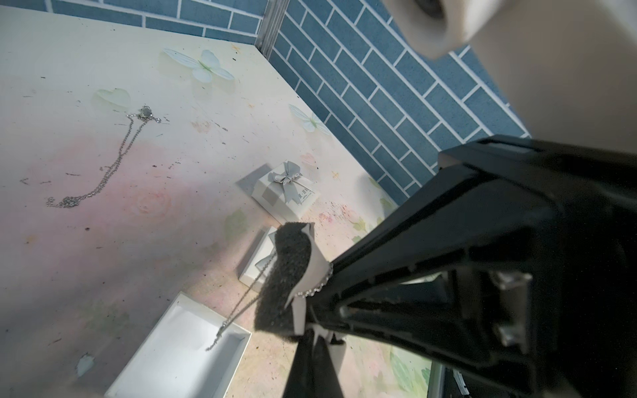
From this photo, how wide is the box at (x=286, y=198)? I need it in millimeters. The true width of the box at (x=286, y=198) is 71 millimetres.
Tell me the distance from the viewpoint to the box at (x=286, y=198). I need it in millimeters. From the viewpoint of this photo, the box at (x=286, y=198) is 297 millimetres away.
